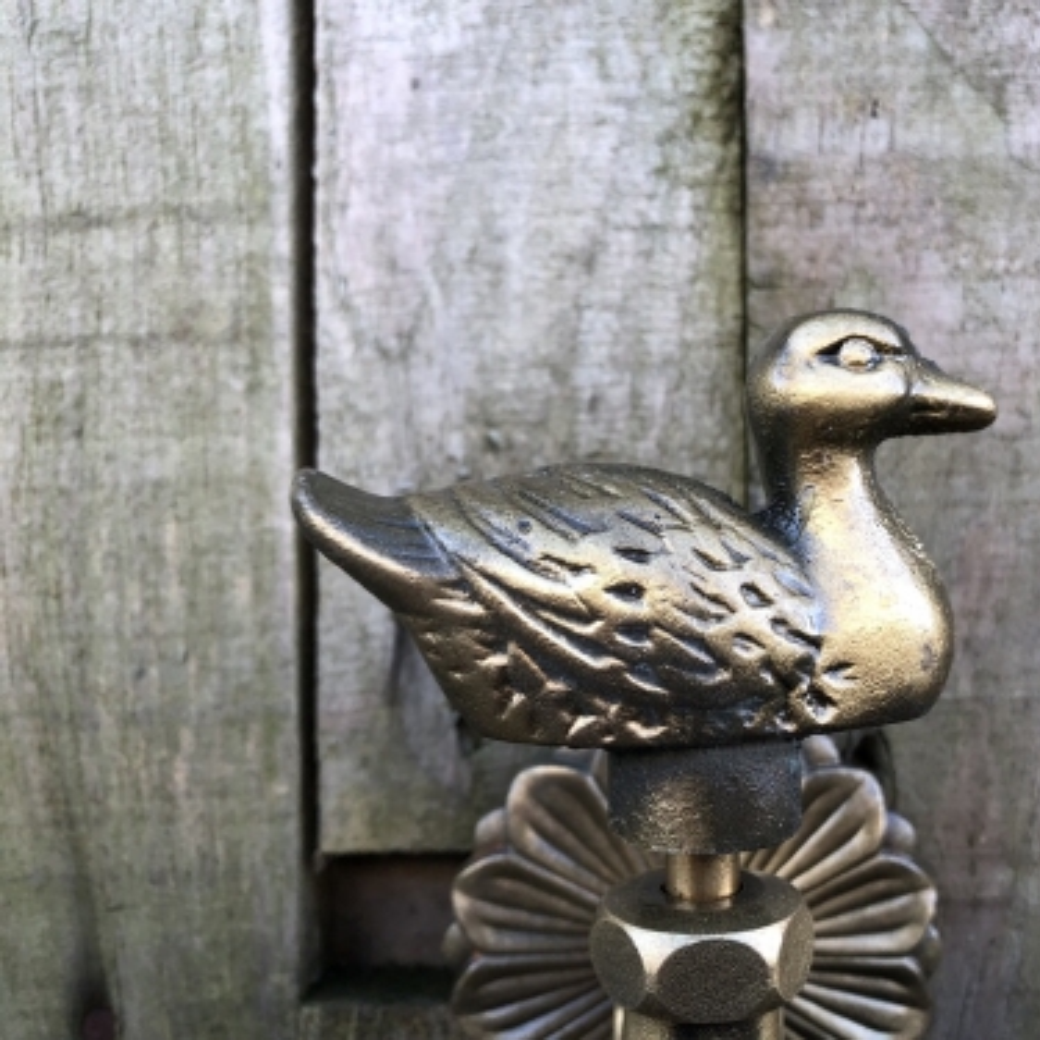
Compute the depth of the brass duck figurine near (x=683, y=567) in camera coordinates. Roughly 8.5 in.
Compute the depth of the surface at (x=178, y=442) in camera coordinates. Roughly 10.7 in.
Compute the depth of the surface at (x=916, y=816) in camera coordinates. Roughly 10.6 in.
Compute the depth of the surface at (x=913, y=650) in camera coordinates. Roughly 8.6 in.
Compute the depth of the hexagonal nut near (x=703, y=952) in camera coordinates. Roughly 8.7 in.
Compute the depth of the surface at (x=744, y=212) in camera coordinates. Roughly 10.5 in.
